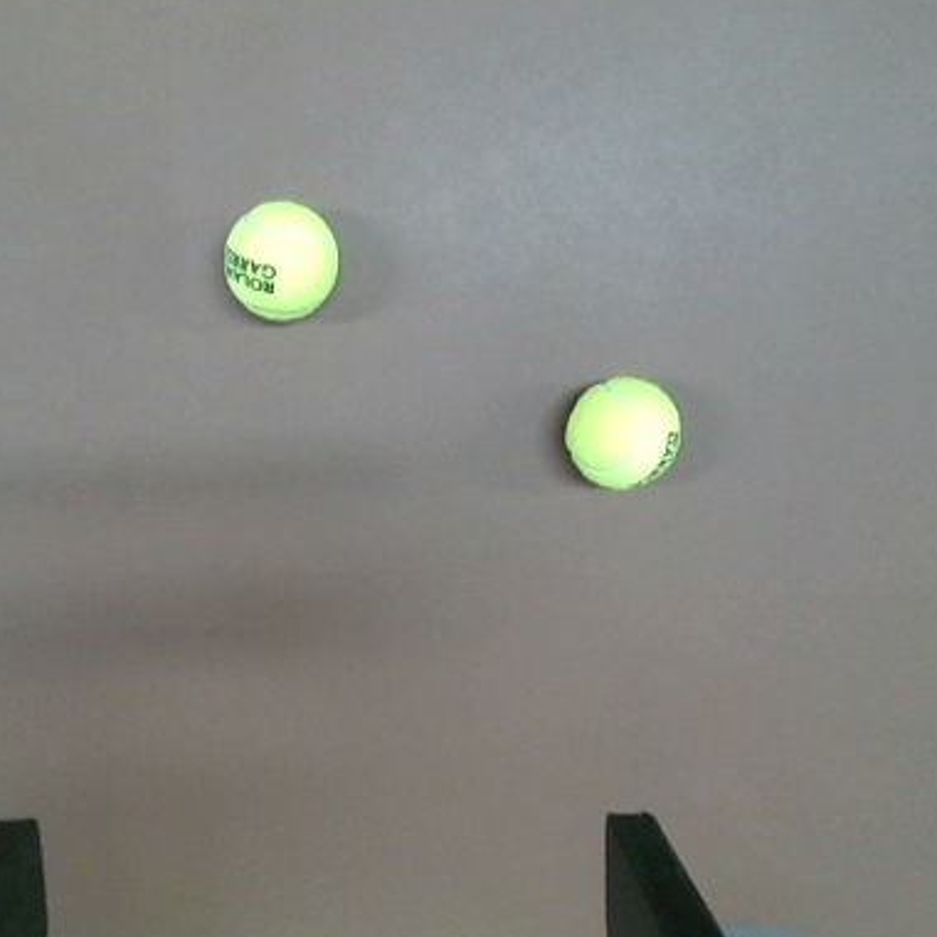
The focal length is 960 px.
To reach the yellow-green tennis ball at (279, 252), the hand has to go left.
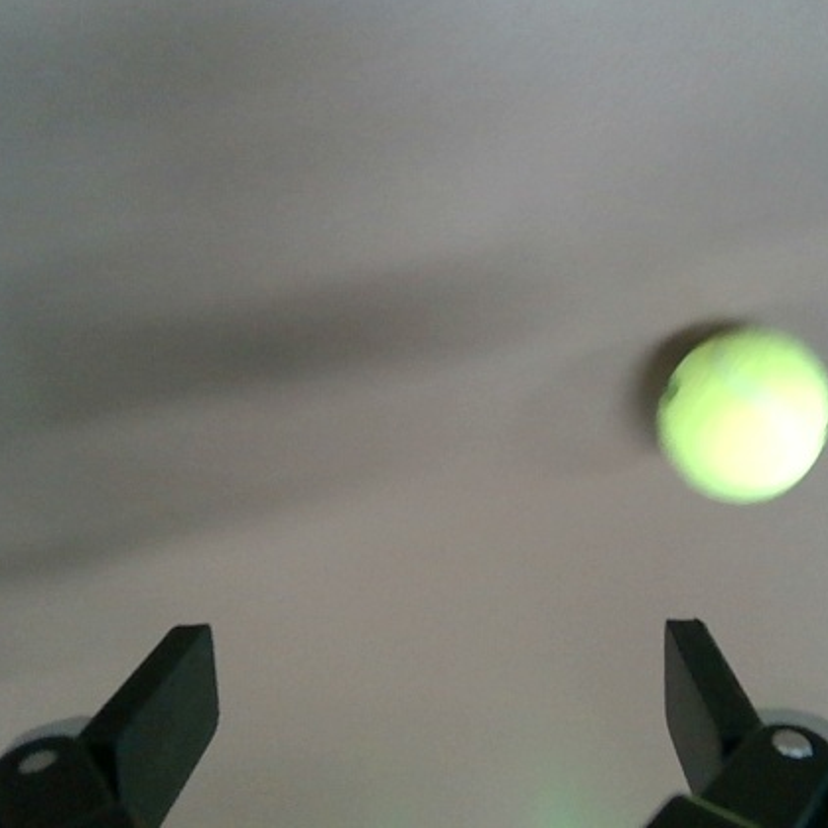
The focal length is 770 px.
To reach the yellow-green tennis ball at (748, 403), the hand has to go right.
